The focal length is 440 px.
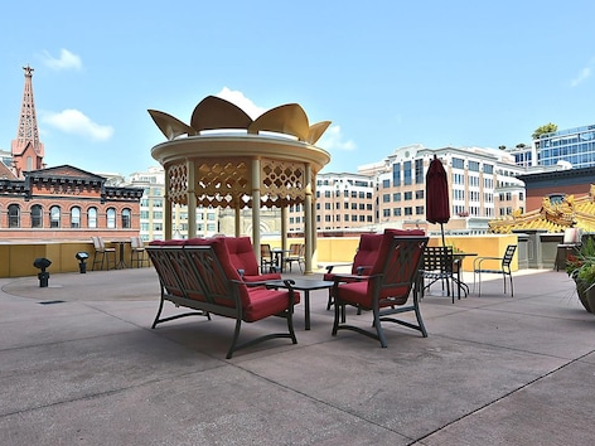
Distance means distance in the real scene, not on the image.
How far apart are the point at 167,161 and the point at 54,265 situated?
5.87 meters

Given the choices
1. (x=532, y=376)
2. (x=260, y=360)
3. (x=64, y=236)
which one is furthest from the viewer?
(x=64, y=236)

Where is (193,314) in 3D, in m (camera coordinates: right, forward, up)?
(-1.42, 6.15, -1.25)

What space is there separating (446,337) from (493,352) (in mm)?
805

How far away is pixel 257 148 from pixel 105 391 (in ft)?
35.1

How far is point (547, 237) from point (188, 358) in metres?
15.2

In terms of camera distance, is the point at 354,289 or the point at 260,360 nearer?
the point at 260,360

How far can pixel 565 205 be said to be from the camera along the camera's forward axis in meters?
21.1

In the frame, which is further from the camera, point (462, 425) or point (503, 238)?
point (503, 238)

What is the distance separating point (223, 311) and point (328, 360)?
128cm

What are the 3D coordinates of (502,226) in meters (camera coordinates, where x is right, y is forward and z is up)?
(11.43, 23.92, -0.18)

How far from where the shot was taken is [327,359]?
4309 mm

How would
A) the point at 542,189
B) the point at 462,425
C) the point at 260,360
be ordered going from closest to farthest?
the point at 462,425 → the point at 260,360 → the point at 542,189

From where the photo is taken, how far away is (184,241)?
5.50 metres

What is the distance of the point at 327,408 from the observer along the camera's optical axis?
3036mm

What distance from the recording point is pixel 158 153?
47.5ft

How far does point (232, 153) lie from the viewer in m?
13.7

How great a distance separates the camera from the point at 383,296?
5.14m

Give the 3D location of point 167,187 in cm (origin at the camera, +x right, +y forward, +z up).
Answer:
(-433, 1507, 120)

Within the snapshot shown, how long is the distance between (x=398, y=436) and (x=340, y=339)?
261 centimetres

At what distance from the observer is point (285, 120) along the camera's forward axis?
560 inches

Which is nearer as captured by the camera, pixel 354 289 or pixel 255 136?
pixel 354 289

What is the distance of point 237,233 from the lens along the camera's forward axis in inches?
708
